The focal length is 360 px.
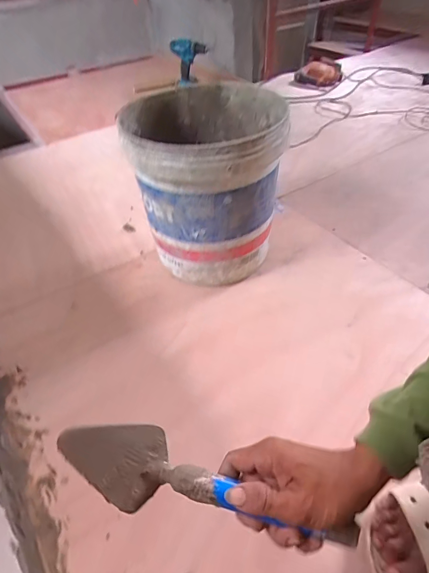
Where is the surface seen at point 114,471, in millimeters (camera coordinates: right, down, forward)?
(-98, 182, 351)

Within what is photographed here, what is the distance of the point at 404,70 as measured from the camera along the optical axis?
1.520 m

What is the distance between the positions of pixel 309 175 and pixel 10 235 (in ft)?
2.823

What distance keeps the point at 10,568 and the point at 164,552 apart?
176 millimetres

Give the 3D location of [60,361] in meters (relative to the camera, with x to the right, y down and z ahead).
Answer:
(-0.282, 0.138, 0.656)

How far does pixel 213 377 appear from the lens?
602mm

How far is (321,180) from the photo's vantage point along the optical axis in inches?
40.70

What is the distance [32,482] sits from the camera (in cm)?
51.4

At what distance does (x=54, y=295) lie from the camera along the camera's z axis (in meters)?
0.770

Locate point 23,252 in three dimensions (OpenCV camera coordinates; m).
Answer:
(-0.475, -0.083, 0.887)

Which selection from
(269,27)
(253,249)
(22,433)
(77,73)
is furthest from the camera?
(77,73)

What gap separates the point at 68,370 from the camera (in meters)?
0.640

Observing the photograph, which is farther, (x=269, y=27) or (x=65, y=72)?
(x=65, y=72)

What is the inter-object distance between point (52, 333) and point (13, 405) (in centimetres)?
14.9

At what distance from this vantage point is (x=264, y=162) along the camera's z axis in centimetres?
57.3

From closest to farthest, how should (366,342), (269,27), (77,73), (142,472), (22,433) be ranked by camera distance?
(142,472) → (22,433) → (366,342) → (269,27) → (77,73)

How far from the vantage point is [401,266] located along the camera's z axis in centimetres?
78.1

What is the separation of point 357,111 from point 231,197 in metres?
1.014

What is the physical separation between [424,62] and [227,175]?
1463 millimetres

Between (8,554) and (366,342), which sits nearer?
(8,554)

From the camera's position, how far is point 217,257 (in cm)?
70.7

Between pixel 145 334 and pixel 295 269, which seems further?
pixel 295 269

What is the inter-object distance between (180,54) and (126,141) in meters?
1.337
